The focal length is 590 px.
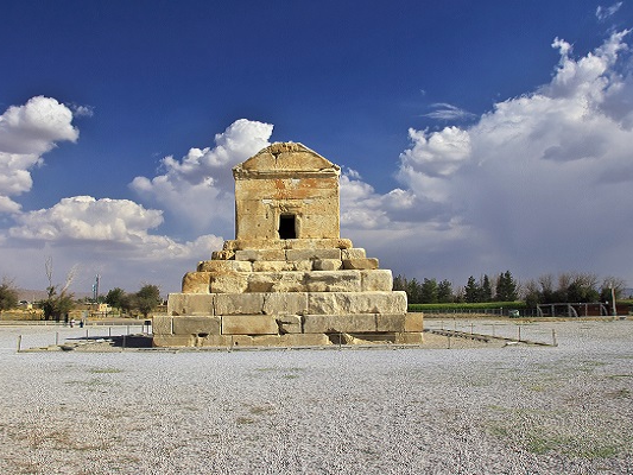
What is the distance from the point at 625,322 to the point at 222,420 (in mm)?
32795

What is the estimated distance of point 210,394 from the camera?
722cm

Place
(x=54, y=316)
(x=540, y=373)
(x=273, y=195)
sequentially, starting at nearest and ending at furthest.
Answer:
(x=540, y=373) < (x=273, y=195) < (x=54, y=316)

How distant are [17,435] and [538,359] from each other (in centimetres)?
924

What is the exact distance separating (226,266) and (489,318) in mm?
34796

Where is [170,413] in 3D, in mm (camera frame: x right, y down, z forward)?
(-1537, 1852, 6067)

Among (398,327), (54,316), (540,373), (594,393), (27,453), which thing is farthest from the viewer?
(54,316)

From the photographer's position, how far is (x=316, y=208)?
18.5 m

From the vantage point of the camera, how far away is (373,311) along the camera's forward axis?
15.3 metres

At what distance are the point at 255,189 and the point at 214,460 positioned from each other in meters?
14.6

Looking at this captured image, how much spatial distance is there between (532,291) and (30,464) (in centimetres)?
7018

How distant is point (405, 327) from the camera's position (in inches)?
597

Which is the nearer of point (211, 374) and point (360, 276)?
point (211, 374)

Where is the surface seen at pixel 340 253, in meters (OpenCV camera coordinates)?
(0.66, 0.46, 16.91)

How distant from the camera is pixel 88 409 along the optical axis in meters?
6.32

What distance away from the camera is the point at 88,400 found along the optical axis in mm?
6834

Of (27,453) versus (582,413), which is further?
(582,413)

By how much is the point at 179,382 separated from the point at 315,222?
10715 millimetres

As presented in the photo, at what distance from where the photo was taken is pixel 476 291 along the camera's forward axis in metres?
80.2

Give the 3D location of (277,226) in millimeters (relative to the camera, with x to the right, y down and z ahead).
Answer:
(-1256, -356, 18474)

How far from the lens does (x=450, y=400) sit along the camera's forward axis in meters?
6.80

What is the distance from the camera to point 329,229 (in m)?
18.5

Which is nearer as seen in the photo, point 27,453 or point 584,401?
point 27,453
